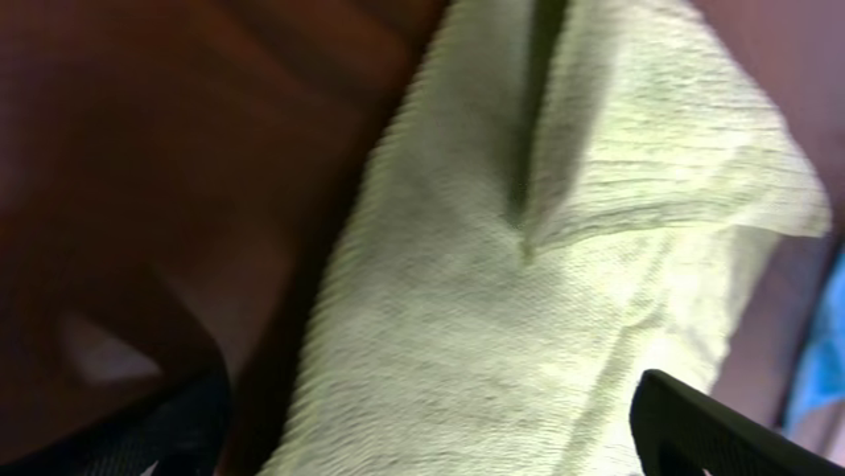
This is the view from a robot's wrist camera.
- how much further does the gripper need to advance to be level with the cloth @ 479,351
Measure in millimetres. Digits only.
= 44
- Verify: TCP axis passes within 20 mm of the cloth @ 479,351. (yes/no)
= No.
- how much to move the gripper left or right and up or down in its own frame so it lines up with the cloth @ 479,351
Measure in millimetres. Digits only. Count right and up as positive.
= (19, -26)
